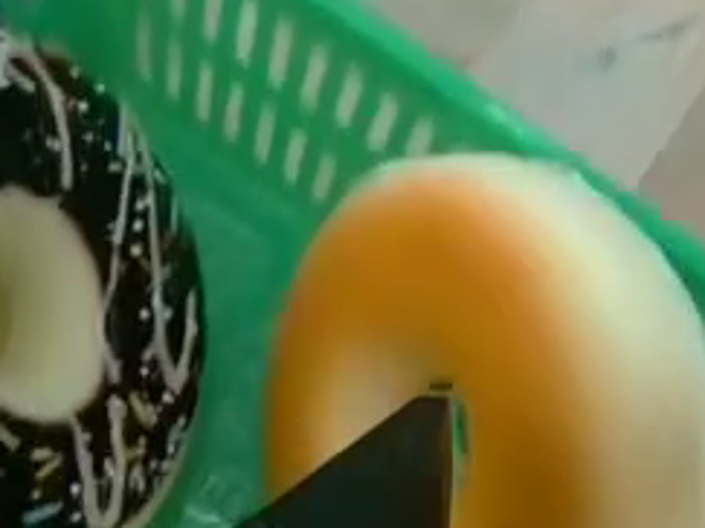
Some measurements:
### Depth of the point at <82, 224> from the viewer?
Around 12.2 centimeters.

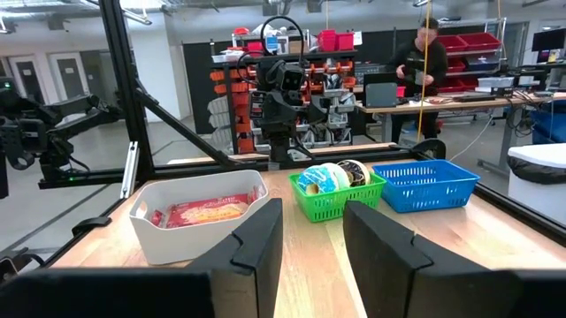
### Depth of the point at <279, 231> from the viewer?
Around 9.0 centimeters.

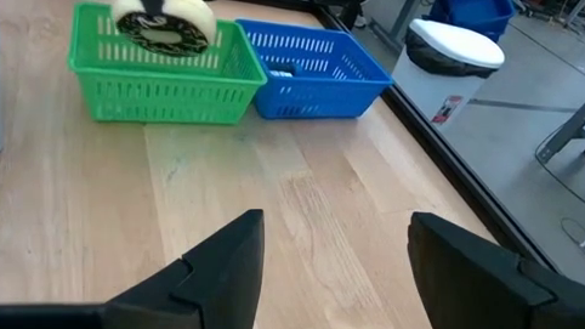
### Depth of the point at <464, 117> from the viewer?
Around 253.9 centimeters.

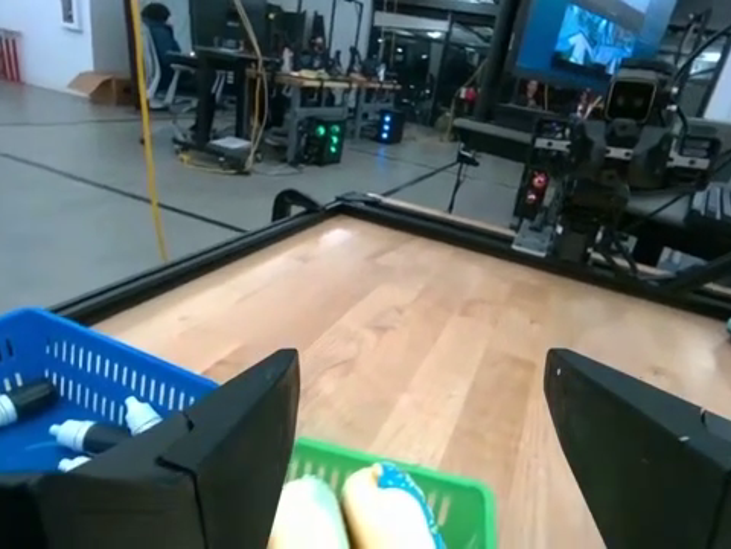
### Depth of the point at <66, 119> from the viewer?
Around 492.2 centimeters.

